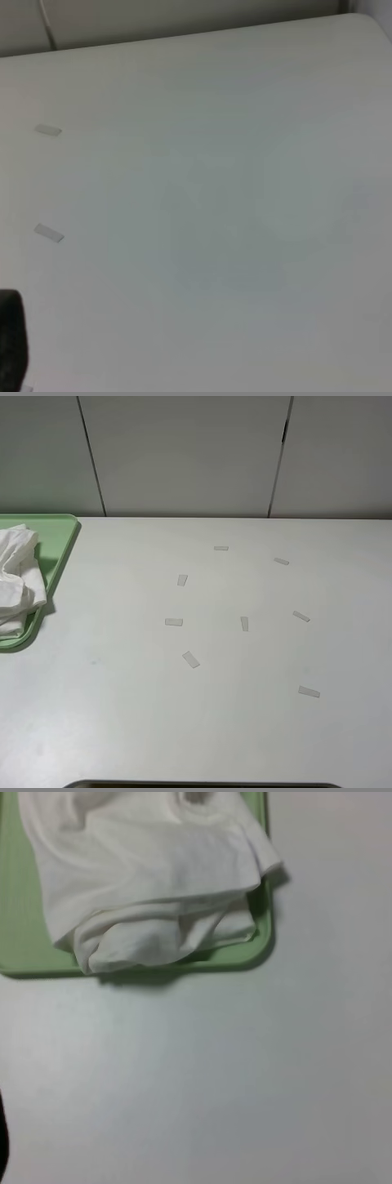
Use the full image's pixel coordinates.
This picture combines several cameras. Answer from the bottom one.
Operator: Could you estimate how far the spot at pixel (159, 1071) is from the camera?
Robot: about 42 centimeters
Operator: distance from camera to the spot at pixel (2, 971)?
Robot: about 43 centimeters
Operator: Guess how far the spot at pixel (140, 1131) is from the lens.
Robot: about 41 centimeters
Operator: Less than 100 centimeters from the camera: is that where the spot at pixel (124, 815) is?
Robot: yes
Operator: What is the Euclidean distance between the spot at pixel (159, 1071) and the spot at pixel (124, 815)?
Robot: about 22 centimeters
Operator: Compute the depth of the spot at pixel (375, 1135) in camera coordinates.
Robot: about 12 centimeters
